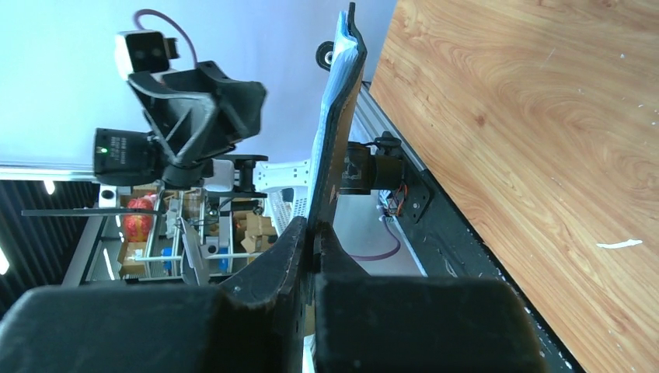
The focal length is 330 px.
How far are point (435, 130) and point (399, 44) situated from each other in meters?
0.216

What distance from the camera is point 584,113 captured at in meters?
0.310

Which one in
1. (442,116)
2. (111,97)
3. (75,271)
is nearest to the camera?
(442,116)

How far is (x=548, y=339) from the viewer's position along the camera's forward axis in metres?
0.340

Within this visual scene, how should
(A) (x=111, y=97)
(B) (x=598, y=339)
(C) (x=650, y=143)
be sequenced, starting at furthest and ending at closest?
(A) (x=111, y=97), (B) (x=598, y=339), (C) (x=650, y=143)

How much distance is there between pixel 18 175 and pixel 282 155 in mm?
604

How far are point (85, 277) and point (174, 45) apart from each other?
446.4cm

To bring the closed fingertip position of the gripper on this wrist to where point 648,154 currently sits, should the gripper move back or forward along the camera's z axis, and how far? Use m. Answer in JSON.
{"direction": "forward", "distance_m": 0.115}

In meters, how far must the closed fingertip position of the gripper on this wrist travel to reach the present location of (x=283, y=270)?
0.063

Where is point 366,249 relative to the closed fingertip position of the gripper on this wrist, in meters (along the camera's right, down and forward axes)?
(0.096, 0.126, 0.596)

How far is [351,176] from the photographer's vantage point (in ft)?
1.769

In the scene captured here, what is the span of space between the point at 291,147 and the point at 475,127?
1.769 ft

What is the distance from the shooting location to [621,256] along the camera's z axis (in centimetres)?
28.1

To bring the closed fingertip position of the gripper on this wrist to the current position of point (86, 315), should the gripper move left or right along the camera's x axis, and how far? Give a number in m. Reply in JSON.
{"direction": "left", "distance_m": 0.018}

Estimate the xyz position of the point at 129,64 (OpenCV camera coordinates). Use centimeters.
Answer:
(-20.3, -12.4, 34.2)

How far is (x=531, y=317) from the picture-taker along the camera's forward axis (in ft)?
1.175

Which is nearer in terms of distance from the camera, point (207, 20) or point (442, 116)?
point (442, 116)

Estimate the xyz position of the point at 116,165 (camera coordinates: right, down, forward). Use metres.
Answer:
(-0.229, -0.021, 0.361)

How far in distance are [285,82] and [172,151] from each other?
513mm

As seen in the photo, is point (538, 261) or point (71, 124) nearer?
point (538, 261)

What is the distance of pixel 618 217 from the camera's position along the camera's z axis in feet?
0.928

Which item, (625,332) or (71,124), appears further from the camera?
(71,124)

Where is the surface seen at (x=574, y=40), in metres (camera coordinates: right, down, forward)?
(0.242, -0.141, 0.321)

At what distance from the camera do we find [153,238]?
4.072 m

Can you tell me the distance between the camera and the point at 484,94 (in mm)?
430

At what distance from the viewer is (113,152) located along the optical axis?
0.360 m

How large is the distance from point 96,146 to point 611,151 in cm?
50.1
